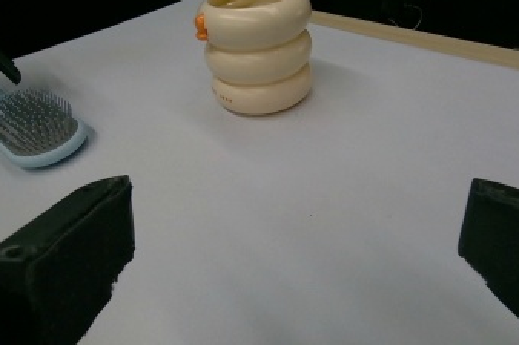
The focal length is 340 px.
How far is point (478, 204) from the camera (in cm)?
7.9
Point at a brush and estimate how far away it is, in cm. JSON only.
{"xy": [33, 131], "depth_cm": 30.3}
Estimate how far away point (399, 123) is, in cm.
29.3
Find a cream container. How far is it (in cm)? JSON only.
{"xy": [257, 46], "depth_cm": 27.6}
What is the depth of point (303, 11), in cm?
28.1
